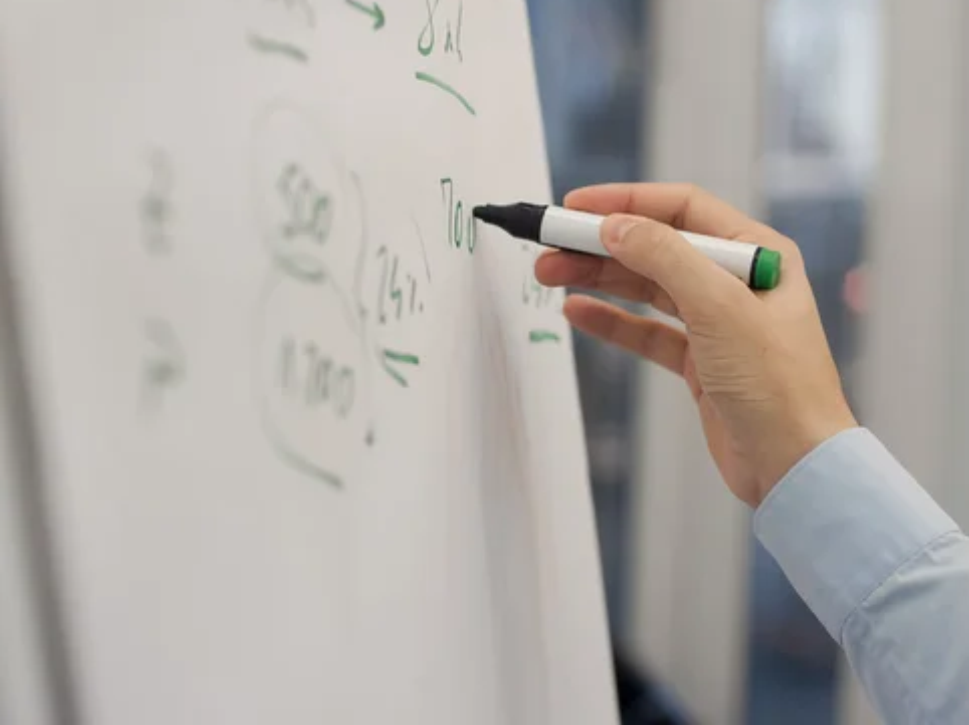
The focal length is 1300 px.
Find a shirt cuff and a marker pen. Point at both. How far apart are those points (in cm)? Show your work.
Shirt cuff: pixel (847, 523), depth ~ 53.0 cm
Marker pen: pixel (586, 239), depth ~ 52.8 cm
Difference in the image plane ~ 15.7 cm
Depth difference = 53.0 - 52.8 = 0.2 cm
Distance = sqrt(difference in the image plane**2 + depth difference**2) = sqrt(15.7**2 + 0.2**2) = 15.7 cm
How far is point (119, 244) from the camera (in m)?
0.384
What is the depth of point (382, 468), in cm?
46.6
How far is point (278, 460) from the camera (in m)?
0.424
